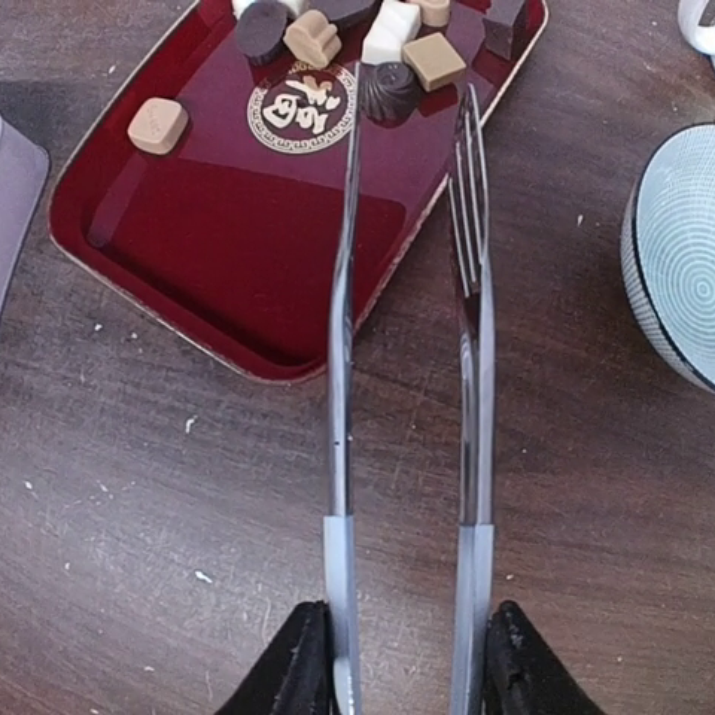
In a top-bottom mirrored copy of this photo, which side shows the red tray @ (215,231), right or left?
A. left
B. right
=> A
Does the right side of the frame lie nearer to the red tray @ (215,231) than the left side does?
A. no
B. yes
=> A
